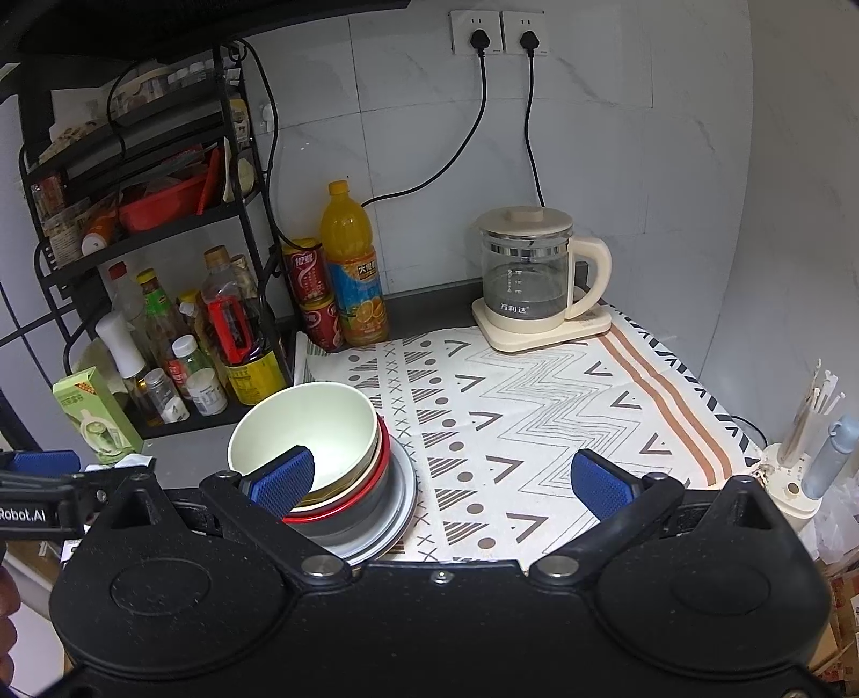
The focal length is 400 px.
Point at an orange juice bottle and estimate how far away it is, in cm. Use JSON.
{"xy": [344, 228], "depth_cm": 55.4}
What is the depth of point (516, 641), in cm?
4.1
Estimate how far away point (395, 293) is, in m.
0.723
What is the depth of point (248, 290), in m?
0.485
